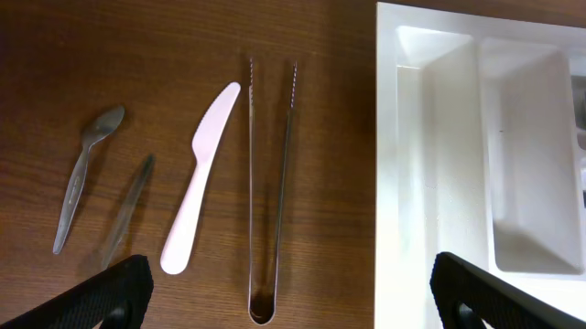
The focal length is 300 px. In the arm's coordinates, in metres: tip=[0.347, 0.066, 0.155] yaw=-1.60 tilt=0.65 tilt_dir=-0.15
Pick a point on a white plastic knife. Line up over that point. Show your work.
White plastic knife: pixel (208, 133)
Going straight down, the gripper lands at: (274, 239)
Offset right in the image ≈ -0.061 m
Offset up in the image ≈ 0.090 m
Image right, in the arm's axes = (cos(yaw), sin(yaw)) = (cos(-1.60), sin(-1.60)) = (-0.029, -1.000)
Image up, in the arm's axes = (-sin(yaw), cos(yaw)) = (1.000, -0.029)
Move = offset right * image right + offset up * image up = -0.061 * (-0.029, -1.000) + 0.090 * (1.000, -0.029) = (0.092, 0.058) m
New position = tip + move = (0.347, 0.066) + (0.092, 0.058) = (0.439, 0.124) m
Length of the move = sqrt(0.092^2 + 0.058^2) = 0.109 m
Lined up before the move (within 0.02 m)? 0.109 >= 0.02, so no
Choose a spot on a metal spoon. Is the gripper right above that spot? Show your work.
Metal spoon: pixel (106, 122)
Going straight down, the gripper lands at: (274, 239)
Offset right in the image ≈ -0.148 m
Offset up in the image ≈ 0.097 m
Image right, in the arm's axes = (cos(yaw), sin(yaw)) = (cos(-1.60), sin(-1.60)) = (-0.029, -1.000)
Image up, in the arm's axes = (-sin(yaw), cos(yaw)) = (1.000, -0.029)
Move = offset right * image right + offset up * image up = -0.148 * (-0.029, -1.000) + 0.097 * (1.000, -0.029) = (0.101, 0.145) m
New position = tip + move = (0.347, 0.066) + (0.101, 0.145) = (0.448, 0.211) m
Length of the move = sqrt(0.101^2 + 0.145^2) = 0.177 m
Lined up (within 0.02 m)? 0.177 >= 0.02, so no
